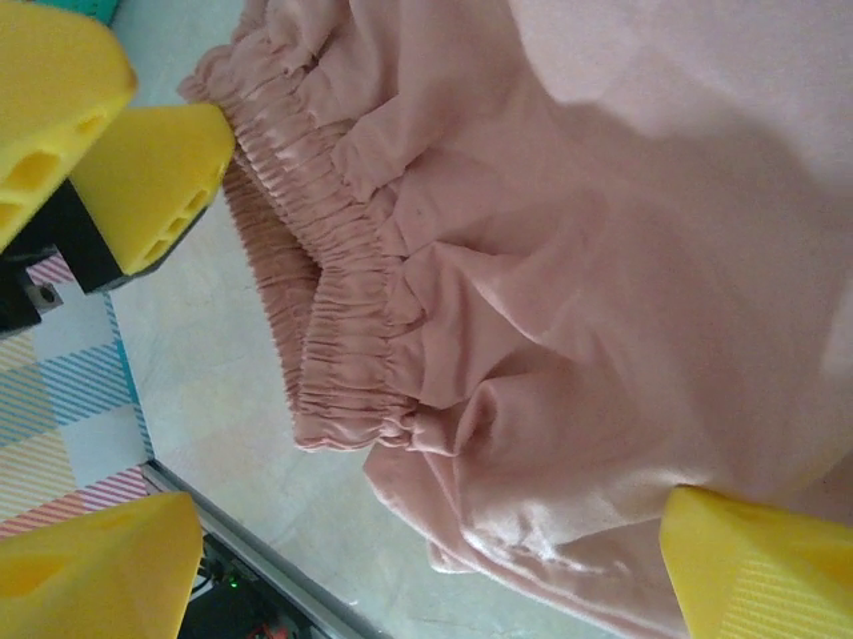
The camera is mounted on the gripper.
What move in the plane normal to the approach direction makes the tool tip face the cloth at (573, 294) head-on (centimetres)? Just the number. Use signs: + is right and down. (+3.5, -2.3)
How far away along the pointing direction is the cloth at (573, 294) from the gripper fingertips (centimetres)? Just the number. 4.7
